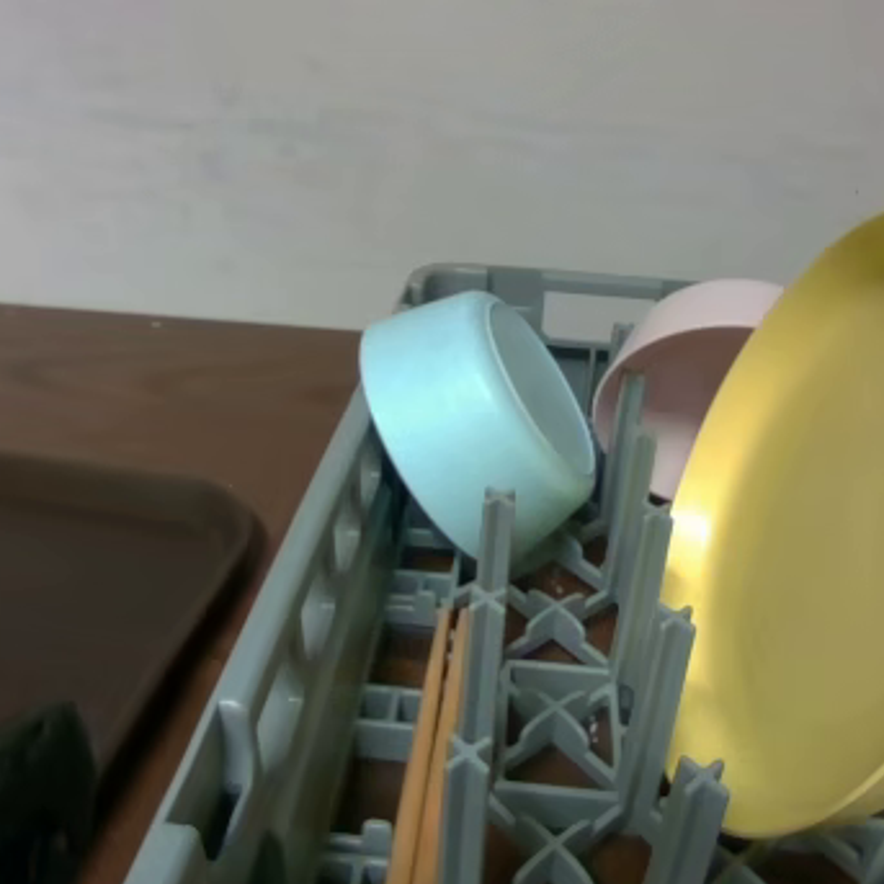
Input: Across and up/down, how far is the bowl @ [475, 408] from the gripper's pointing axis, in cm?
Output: Left 0.6 centimetres and down 3.7 centimetres.
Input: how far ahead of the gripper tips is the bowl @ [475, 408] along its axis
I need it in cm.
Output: 21.0 centimetres.
